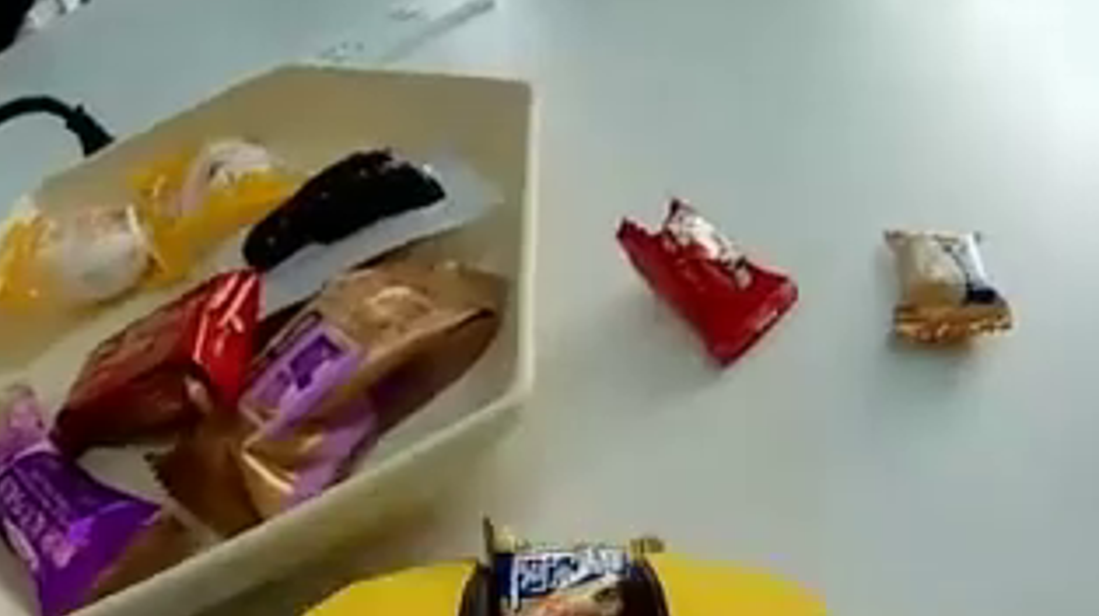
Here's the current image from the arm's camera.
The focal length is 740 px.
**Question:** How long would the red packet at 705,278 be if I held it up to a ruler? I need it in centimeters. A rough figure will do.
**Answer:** Maybe 3 cm.

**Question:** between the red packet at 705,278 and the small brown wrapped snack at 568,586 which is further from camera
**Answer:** Farther: the red packet

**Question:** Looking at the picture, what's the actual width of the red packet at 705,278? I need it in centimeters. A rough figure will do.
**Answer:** roughly 2 cm

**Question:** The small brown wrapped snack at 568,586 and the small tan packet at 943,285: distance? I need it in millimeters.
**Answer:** Around 104 mm, point to point.

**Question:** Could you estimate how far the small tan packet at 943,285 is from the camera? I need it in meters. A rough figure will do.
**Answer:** It's 0.15 m away.

